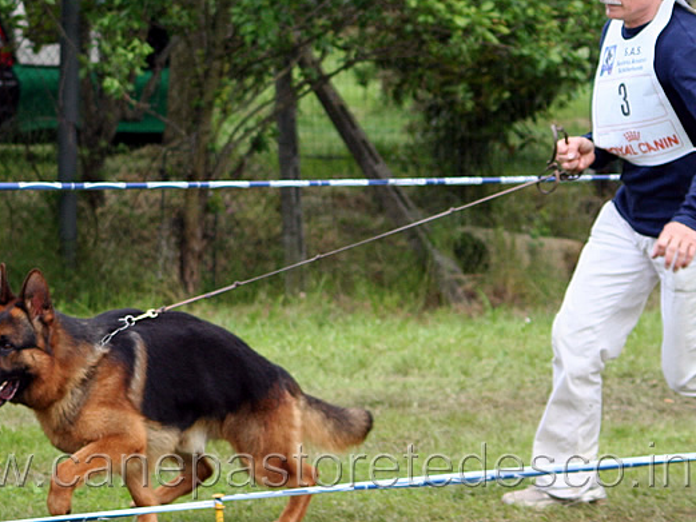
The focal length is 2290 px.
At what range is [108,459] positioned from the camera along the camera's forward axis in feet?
28.6

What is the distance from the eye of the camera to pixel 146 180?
63.1 feet

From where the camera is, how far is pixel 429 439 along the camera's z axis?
12541 mm

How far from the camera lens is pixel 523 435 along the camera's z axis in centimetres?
1272

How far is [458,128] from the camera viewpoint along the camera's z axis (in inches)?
855

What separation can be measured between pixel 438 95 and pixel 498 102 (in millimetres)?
568

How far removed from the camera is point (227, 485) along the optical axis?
11005 mm

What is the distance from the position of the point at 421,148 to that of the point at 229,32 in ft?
11.5

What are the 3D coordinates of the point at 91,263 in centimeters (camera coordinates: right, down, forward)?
(-213, 2, 1901)

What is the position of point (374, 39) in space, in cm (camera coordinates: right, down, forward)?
(23, -188, 1940)

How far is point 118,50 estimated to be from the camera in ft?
55.6

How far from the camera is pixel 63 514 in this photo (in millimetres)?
8438

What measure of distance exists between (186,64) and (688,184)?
10992 mm

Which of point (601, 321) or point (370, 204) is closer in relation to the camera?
point (601, 321)

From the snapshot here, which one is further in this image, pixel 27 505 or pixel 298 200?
pixel 298 200

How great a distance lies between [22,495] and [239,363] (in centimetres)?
153

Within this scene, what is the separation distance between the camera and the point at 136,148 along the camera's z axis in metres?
19.8

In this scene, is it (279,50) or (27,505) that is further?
(279,50)

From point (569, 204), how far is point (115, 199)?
197 inches

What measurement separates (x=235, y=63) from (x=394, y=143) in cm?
297

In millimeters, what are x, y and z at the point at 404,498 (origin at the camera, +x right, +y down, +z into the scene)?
(254, 1077, 10366)

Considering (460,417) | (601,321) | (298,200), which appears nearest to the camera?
(601,321)

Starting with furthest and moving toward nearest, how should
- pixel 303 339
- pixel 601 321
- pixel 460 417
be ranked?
1. pixel 303 339
2. pixel 460 417
3. pixel 601 321
